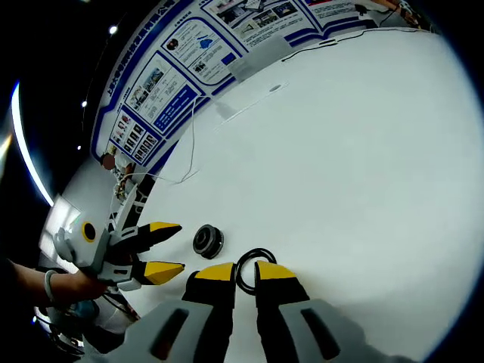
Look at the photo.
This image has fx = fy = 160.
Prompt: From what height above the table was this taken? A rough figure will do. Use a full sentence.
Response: The camera is 5 inches above the table.

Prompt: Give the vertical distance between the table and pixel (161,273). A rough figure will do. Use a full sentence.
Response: Measured up from the table, pixel (161,273) is at 2 inches.

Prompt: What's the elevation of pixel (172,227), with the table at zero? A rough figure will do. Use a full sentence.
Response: Relative to the table, the height of pixel (172,227) is 2 inches.

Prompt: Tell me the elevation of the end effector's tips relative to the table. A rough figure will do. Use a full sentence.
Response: The fingertips are 1 inch off the table.

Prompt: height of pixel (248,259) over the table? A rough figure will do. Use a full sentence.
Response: Pixel (248,259) is 0 inches above the table.

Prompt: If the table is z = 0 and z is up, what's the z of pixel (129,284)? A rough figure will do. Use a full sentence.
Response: Pixel (129,284) is 3 inches above the table.

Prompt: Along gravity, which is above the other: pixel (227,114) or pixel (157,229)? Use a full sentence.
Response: Of pixel (227,114) and pixel (157,229), pixel (157,229) is higher.

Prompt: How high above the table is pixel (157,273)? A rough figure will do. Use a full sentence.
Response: Measured up from the table, pixel (157,273) is at 2 inches.

